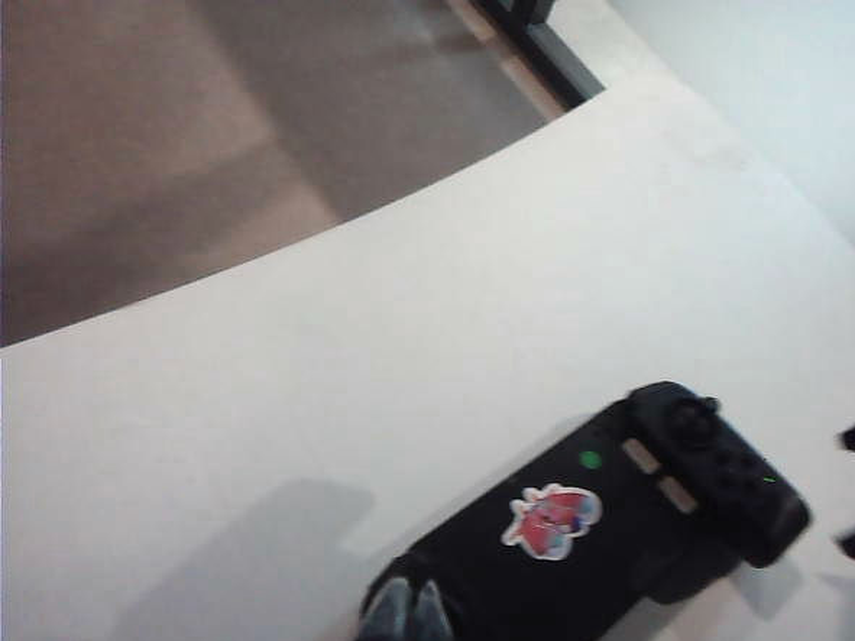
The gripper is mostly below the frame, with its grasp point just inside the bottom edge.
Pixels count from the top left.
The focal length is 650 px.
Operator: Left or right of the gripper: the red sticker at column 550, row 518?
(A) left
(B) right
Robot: (B)
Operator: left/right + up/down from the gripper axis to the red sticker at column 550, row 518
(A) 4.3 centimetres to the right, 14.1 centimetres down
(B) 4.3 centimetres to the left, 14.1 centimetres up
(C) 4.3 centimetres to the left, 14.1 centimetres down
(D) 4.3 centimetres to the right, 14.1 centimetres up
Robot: (A)
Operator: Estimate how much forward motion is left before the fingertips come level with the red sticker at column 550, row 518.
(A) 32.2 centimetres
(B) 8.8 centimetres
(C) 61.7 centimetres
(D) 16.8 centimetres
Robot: (D)
